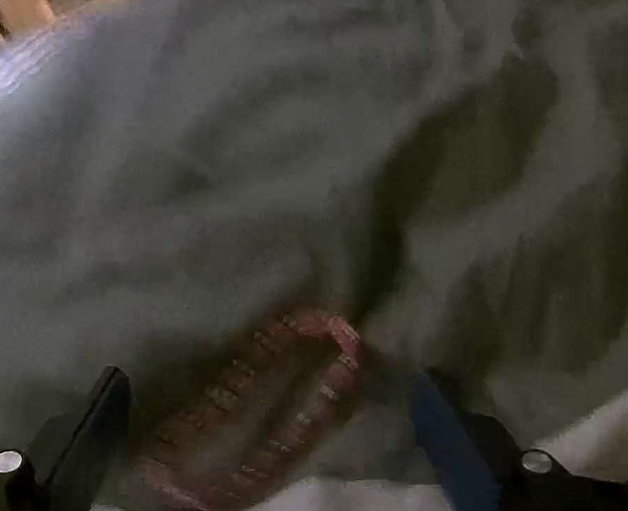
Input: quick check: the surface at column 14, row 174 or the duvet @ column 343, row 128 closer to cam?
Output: the duvet @ column 343, row 128
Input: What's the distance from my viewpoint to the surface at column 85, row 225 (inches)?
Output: 8.1 inches
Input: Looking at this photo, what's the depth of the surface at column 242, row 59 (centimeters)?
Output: 25.9 centimeters
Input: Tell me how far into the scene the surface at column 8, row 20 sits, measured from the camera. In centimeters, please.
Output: 61.5 centimeters
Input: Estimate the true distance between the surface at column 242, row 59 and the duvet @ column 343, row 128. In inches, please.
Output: 4.3 inches
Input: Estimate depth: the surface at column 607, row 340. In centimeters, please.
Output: 10.4 centimeters
